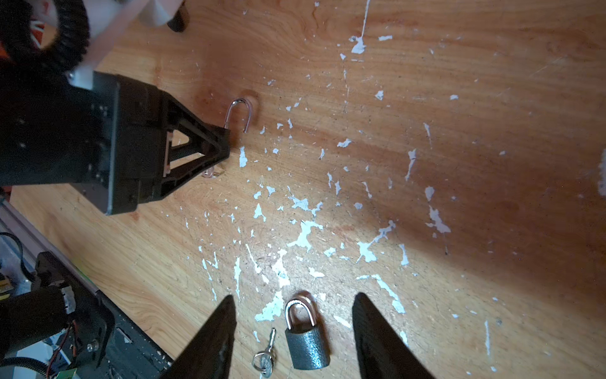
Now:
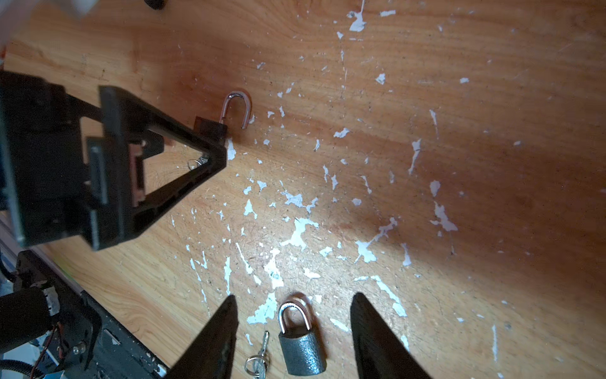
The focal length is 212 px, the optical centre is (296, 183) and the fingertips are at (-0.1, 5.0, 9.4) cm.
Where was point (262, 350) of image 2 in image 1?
[269, 346]
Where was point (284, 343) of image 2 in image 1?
[290, 338]
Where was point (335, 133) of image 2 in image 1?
[339, 143]
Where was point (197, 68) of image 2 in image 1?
[213, 84]
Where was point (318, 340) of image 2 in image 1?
[322, 336]
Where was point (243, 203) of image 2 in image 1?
[253, 207]
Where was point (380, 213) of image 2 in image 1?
[379, 216]
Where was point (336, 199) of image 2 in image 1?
[340, 203]
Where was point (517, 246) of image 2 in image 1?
[505, 247]
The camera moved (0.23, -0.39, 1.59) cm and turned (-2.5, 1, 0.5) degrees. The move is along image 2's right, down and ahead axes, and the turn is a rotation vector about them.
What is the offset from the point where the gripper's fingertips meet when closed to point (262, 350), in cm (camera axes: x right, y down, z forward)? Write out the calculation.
Same point in image 1: (269, 346)
Lens distortion: small
With the camera's turn undone = (269, 346) rotated by (2.5, -1, -0.5) degrees = (267, 332)
Shift in y = 332 − 350 = -18 px
Pixels from centre = 332 − 183 = 149 px
Depth = (focal length × move down − pixels from centre × move ahead) ÷ shift = (212 × (-0.39) − 149 × 1.59) ÷ (-18) = (-82.68 − 236.91) ÷ (-18) = -319.59 ÷ (-18) = 17.8 cm
Right of the camera ≈ -2.8 cm
Down from the camera ≈ 13.1 cm
From the fingertips = (right, down, depth) − fingertips = (-2.8, 13.1, 17.8) − (-0.1, 5.0, 9.4) = (-2.7, 8.1, 8.4) cm
Is that point where the fingertips would close? no
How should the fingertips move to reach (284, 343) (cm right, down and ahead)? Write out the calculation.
Same point in image 1: (290, 338)
Lens distortion: small
With the camera's turn undone = (290, 338) rotated by (2.5, -1, -0.5) degrees = (288, 324)
Shift in y = 324 − 343 = -19 px
Pixels from centre = 324 − 183 = 141 px
Depth = (focal length × move down − pixels from centre × move ahead) ÷ shift = (212 × (-0.39) − 141 × 1.59) ÷ (-19) = (-82.68 − 224.19) ÷ (-19) = -306.87 ÷ (-19) = 16.2 cm
Right of the camera ≈ -0.9 cm
Down from the camera ≈ 11.4 cm
From the fingertips = (right, down, depth) − fingertips = (-0.9, 11.4, 16.2) − (-0.1, 5.0, 9.4) = (-0.8, 6.4, 6.8) cm
Is that point where the fingertips would close? no
